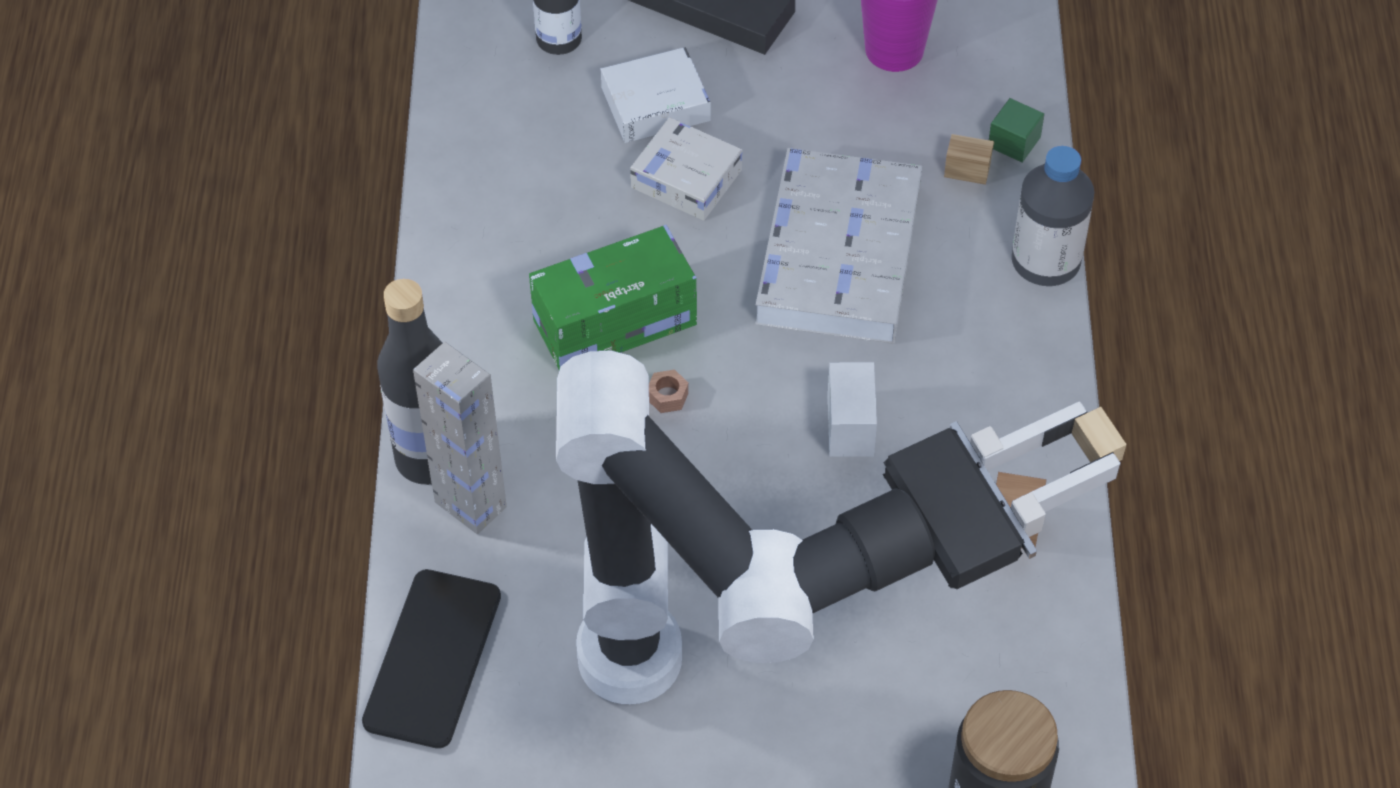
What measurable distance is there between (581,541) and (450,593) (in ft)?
0.40

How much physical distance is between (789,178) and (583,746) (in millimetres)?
588

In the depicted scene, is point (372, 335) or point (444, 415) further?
point (372, 335)

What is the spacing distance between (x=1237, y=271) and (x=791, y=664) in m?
1.39

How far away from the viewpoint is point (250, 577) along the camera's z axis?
3067 mm

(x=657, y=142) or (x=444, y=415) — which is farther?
(x=657, y=142)

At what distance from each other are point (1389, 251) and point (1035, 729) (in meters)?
1.59

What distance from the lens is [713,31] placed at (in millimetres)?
2515

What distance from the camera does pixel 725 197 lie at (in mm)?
2404

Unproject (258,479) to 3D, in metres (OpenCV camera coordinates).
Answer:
(-0.533, 0.103, 3.146)

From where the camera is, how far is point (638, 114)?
2424 millimetres

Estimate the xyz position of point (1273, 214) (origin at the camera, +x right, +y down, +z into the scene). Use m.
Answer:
(0.742, -0.232, 3.372)

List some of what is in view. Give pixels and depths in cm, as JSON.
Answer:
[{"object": "block", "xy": [1097, 435], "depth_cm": 185.7}, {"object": "box", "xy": [655, 93], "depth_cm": 243.9}]

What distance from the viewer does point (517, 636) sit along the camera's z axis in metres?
2.14

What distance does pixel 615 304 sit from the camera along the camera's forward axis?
224.6 centimetres

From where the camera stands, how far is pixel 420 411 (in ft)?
6.89

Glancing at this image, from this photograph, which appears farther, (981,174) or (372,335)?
(372,335)

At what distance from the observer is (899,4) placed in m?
2.40
